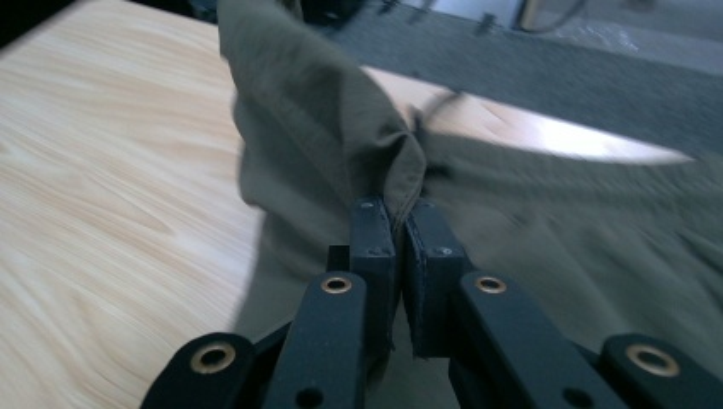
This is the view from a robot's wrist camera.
between the spot at (x=572, y=188) and the spot at (x=128, y=125) which is further from camera the spot at (x=128, y=125)
What distance is the spot at (x=217, y=328) from the camera at? 8.0 inches
Distance of the spot at (x=41, y=132) from the lens? 12.1 inches
Camera-to-spot at (x=688, y=322) range? 7.5 inches
